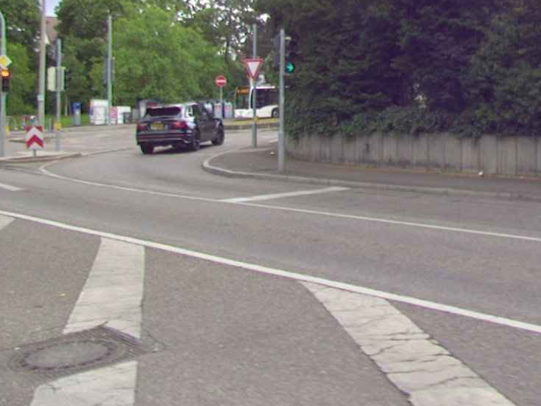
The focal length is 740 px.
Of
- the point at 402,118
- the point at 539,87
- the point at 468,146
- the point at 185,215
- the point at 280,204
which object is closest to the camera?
the point at 185,215

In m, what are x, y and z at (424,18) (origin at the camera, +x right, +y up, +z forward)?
(3.65, 4.27, 16.99)

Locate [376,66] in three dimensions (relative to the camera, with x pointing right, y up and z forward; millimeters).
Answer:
(2607, 3270, 18024)

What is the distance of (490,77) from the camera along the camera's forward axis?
584 inches

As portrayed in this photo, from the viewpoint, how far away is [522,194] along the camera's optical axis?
38.3ft

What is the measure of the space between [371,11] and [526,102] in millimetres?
4638

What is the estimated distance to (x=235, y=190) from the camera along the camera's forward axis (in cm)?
1491

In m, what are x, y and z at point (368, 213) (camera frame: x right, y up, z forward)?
(1.43, -0.16, 10.69)

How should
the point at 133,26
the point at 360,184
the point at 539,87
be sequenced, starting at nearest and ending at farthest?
the point at 539,87
the point at 360,184
the point at 133,26

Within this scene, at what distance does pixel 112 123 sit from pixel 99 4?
22.4m

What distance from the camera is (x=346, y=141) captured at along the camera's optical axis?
18793 millimetres

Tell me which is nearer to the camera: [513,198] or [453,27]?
[513,198]

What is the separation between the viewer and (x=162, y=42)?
68483 mm

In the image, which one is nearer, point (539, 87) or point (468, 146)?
point (539, 87)

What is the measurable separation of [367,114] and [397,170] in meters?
2.07

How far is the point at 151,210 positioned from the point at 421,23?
769cm

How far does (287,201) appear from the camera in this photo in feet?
41.9

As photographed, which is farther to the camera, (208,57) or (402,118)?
(208,57)

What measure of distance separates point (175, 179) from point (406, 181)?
239 inches

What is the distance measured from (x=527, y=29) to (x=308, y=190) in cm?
537

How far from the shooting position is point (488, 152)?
15384 mm

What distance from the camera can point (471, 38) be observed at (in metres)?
15.5

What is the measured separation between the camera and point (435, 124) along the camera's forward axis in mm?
16490
